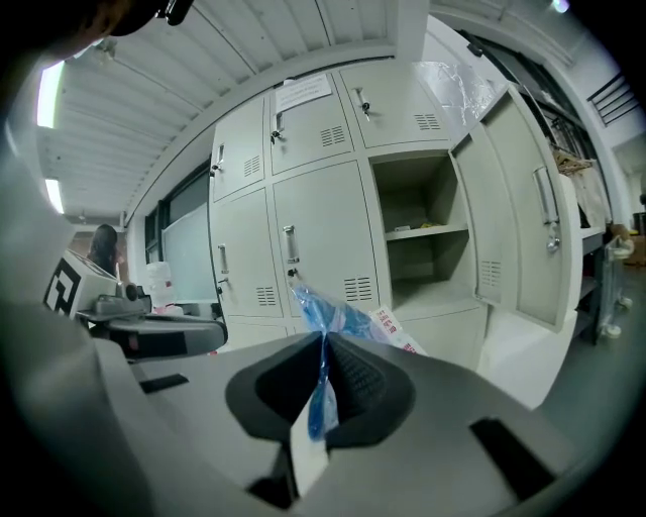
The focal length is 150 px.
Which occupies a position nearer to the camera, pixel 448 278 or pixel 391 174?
pixel 391 174

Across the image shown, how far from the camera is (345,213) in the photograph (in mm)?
390

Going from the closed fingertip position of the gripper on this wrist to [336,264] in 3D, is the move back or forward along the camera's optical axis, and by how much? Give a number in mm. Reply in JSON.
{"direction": "forward", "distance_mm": 298}

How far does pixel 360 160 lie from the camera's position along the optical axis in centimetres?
36.9

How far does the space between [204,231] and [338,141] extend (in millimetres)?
2089

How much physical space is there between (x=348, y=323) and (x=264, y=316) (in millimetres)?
438

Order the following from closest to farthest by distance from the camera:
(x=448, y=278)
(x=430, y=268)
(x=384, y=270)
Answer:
(x=384, y=270)
(x=448, y=278)
(x=430, y=268)

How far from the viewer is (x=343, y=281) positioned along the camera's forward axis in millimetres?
402

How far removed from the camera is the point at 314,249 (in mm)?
418

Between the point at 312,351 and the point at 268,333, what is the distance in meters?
0.47

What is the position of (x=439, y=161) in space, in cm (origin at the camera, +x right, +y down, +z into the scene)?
(36.6, -31.2, 37.3)

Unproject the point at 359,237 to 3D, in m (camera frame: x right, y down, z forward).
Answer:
(0.088, -0.052, 0.384)

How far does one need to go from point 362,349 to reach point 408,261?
0.77 m

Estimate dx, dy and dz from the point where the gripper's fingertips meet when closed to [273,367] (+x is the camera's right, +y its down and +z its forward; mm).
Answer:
(-16, -5, -49)

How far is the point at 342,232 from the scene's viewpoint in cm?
39.5

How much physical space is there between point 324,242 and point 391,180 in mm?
394

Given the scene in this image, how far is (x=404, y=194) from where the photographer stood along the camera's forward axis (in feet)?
2.32

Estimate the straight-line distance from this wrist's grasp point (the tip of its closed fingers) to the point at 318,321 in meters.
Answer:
0.01

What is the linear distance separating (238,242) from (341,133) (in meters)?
0.48

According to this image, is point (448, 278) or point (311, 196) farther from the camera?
point (448, 278)

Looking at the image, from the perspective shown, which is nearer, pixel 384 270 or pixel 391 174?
pixel 384 270

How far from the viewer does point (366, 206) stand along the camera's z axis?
0.38 m

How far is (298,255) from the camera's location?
431 mm

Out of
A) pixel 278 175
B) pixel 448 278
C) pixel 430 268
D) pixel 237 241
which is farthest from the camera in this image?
pixel 430 268

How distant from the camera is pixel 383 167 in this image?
408mm

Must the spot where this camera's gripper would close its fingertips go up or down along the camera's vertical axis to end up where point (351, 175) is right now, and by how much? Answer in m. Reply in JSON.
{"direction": "up", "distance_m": 0.277}

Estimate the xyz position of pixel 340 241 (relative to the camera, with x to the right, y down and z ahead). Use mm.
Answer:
(39, -43, 398)
